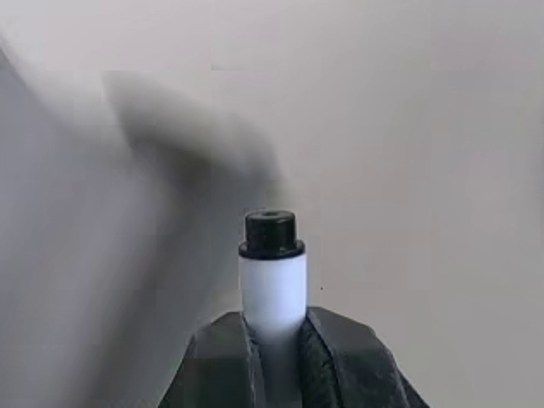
Is the point at [84, 261] in excess of 46 cm from the lens? -> No
Does the camera see the white marker seen at [273, 300] from a shorter distance than the point at [268, 175]? -> Yes
In this picture, how far from the camera is the point at [284, 258]? Answer in a sentence. -> The point at [284, 258] has a depth from the camera of 9.2 cm.
Does the point at [129, 242] appear closer to the camera than the point at [223, 388] in this picture? -> No
which is deeper the point at [223, 155] or the point at [383, 396]
Answer in a sentence. -> Of the point at [223, 155] and the point at [383, 396], the more distant from the viewpoint is the point at [223, 155].
